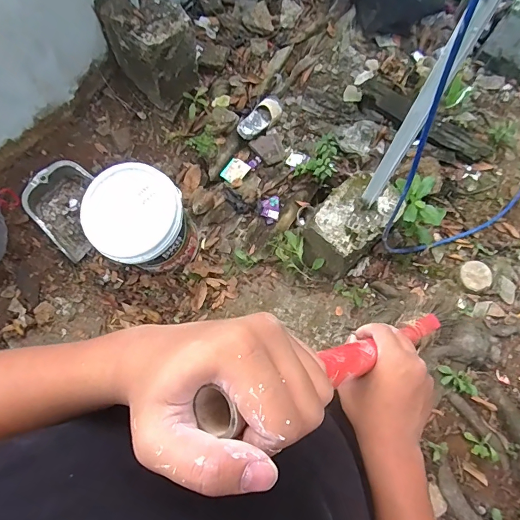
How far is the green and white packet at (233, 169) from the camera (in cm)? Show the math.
Opposite edges: (244, 161), (226, 182)
Real span ≈ 11.3 cm
Span in pixels = √((244 - 226)² + (182 - 161)²) = 28 px
Focal length ≈ 400 px
Depth = focal length × real span / span in pixels = 400 × 11.3 / 28 = 161.4 cm
